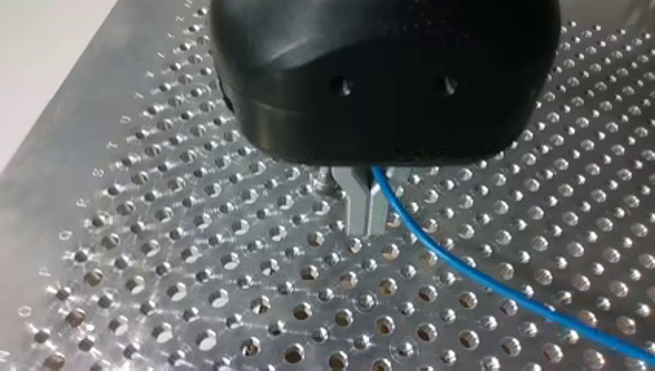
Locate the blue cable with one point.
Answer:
(451, 262)

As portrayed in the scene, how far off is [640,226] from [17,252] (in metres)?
0.332

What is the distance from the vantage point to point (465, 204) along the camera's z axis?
0.877ft

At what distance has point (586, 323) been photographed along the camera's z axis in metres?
0.230

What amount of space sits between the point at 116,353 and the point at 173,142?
0.121 metres

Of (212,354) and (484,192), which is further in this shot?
(484,192)

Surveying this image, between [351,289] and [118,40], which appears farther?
[118,40]

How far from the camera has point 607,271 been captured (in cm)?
25.0

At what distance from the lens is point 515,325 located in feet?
0.751

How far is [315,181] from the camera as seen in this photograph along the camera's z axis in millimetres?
266

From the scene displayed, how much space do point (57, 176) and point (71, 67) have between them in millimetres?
95

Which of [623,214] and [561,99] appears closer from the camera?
[623,214]

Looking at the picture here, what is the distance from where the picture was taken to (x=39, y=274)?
0.223 metres

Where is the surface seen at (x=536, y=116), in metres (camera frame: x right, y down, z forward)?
(0.135, -0.055, 0.311)

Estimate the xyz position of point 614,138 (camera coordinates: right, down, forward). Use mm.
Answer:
(182, -40, 306)

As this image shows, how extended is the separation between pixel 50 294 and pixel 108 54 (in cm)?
16.7

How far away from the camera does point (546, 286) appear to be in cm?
24.2

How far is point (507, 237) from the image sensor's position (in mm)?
256
